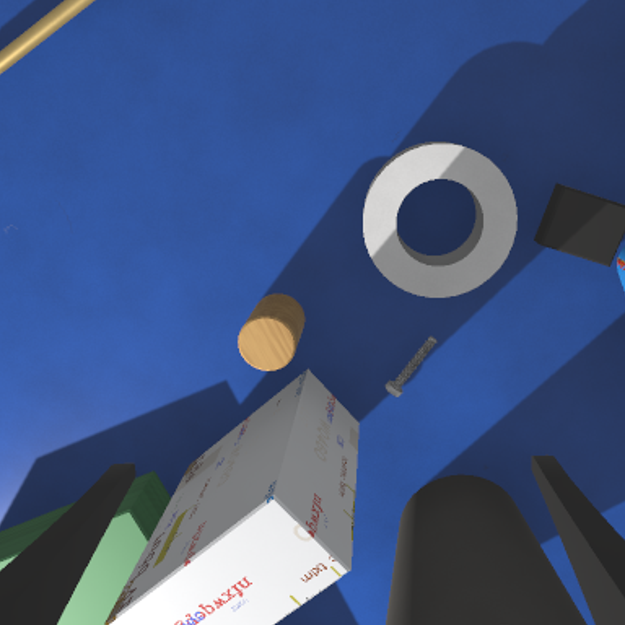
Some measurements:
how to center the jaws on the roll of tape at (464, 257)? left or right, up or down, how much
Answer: 4.6 centimeters to the right, 4.2 centimeters up
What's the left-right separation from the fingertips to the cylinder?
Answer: 2.5 centimeters to the left
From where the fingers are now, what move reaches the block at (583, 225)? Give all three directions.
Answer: 9.1 centimeters to the right, 5.3 centimeters up, 8.6 centimeters forward
